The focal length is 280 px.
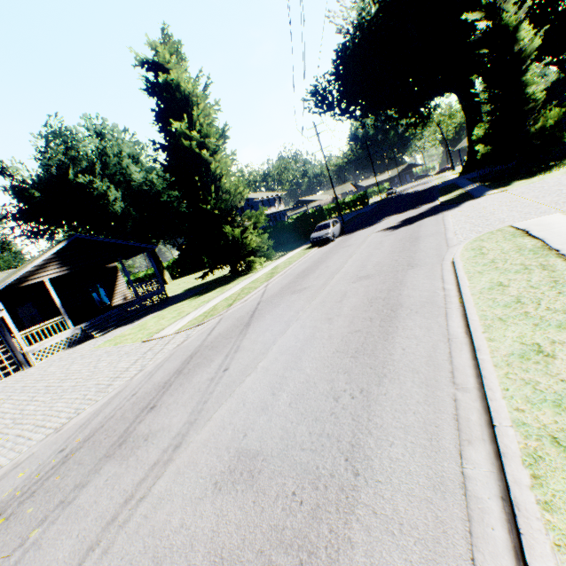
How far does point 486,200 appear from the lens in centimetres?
1662

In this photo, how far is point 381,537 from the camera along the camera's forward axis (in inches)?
103

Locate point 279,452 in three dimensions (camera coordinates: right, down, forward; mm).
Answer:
(-55, 2372, 3987)

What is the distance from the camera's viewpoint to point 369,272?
1094 cm

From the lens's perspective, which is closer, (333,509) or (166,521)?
(333,509)

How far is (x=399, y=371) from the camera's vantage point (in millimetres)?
4769

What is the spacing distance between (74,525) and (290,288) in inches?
394

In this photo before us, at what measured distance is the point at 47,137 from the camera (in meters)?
29.6

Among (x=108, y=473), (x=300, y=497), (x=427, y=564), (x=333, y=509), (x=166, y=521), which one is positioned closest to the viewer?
(x=427, y=564)

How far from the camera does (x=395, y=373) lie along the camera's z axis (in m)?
4.74

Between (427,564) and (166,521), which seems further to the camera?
(166,521)

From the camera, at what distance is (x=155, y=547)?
128 inches

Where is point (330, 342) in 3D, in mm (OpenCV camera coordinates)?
(1100, 1383, 6566)

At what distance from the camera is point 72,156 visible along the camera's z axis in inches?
1200

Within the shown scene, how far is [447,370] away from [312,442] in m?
2.35

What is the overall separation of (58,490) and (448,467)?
6.07 m

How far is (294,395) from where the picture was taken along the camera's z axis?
5.13m

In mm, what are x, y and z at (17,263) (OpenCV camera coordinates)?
(-51779, -3905, 55360)

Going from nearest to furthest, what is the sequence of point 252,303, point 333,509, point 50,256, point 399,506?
point 399,506 < point 333,509 < point 252,303 < point 50,256

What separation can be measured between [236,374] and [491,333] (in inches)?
201

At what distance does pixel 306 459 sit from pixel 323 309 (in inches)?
214

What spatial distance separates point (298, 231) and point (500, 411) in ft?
110
